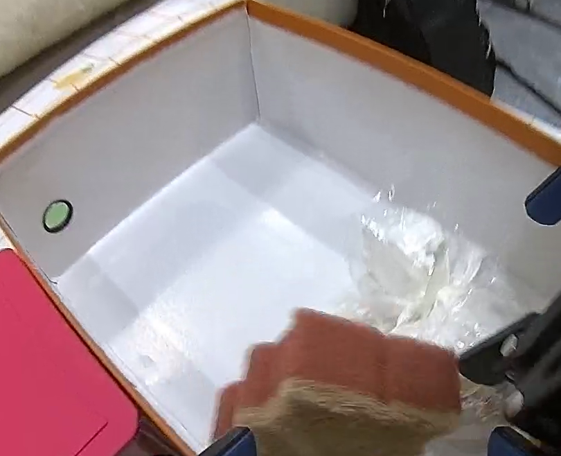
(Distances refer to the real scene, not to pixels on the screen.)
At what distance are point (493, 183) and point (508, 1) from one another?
126.3 centimetres

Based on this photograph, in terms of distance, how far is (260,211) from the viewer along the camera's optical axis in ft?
1.136

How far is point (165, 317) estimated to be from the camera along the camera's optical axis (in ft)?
0.996

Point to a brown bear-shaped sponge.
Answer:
(346, 400)

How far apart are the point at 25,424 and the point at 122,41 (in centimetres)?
46.6

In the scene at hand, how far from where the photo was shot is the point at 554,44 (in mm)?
1139

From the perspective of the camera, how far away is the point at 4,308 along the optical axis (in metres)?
0.180

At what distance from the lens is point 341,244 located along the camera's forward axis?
0.325 m

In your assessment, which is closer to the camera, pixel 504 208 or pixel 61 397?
pixel 61 397

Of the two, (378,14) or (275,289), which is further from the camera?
(378,14)

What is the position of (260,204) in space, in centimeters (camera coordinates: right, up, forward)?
(-1.4, 1.6, 34.9)

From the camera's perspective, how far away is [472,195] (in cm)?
28.4

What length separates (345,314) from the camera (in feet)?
0.960

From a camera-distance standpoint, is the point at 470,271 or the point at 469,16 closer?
the point at 470,271

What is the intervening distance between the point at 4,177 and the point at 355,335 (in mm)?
213

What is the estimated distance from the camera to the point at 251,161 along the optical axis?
0.375m

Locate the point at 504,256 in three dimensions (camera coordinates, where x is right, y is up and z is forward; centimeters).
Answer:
(13.4, -1.4, 28.9)

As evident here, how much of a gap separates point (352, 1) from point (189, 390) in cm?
79.9
